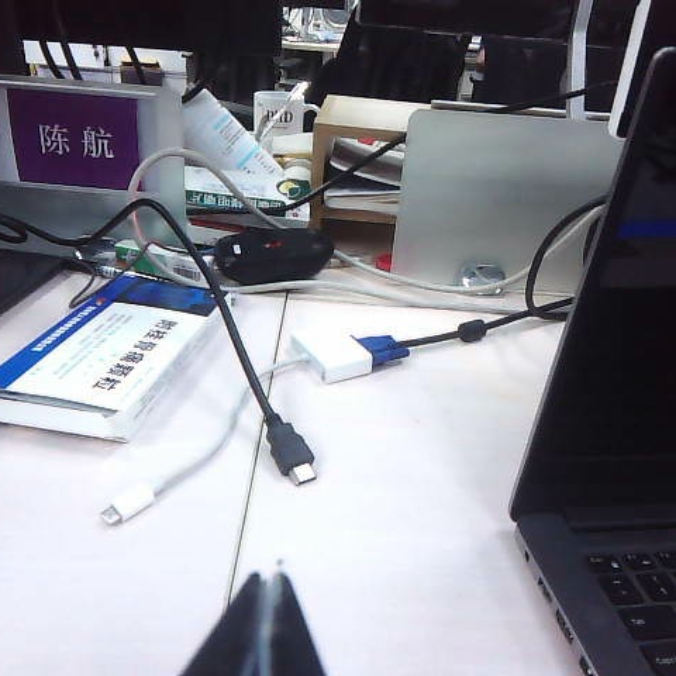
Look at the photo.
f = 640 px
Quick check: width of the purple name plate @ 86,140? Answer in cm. Approximately 7.7cm.
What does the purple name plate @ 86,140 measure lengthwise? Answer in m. Approximately 0.109m.
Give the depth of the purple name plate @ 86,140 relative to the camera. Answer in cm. Approximately 55.1cm.
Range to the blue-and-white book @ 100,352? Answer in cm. Approximately 40.0cm.
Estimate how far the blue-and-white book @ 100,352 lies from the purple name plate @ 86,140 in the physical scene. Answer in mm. Approximately 243mm.
